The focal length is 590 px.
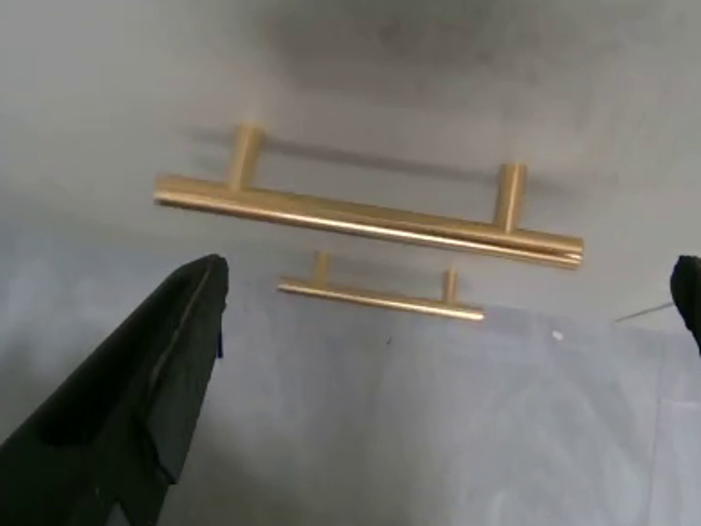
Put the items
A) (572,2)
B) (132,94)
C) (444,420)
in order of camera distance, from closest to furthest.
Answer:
(572,2), (132,94), (444,420)

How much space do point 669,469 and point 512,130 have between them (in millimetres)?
541

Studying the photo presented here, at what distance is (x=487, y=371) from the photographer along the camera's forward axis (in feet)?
1.98

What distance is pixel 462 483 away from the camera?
1.905ft

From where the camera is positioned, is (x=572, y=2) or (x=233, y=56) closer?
(x=572, y=2)

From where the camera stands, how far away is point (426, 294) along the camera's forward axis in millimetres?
430

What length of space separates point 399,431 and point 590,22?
523 mm

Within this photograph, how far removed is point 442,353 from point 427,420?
0.07 m

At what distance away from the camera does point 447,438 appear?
591 millimetres

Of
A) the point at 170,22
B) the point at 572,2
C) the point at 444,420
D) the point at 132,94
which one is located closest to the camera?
the point at 572,2

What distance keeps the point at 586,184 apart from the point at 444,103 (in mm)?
72

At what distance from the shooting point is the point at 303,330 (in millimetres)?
625

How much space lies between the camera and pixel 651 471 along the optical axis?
569mm

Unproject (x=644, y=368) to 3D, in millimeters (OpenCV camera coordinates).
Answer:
(311, 112, 595)

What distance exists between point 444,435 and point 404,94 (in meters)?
0.49

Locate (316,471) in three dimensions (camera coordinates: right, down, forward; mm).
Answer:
(-34, 210, 595)

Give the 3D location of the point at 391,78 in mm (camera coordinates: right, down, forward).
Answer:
(12, -50, 163)

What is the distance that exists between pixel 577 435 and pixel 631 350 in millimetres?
108

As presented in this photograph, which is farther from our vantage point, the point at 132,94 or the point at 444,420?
the point at 444,420

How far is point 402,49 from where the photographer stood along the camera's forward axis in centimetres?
14.9

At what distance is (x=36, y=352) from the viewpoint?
644 mm

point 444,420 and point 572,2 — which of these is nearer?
point 572,2

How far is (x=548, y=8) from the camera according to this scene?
12.3 centimetres
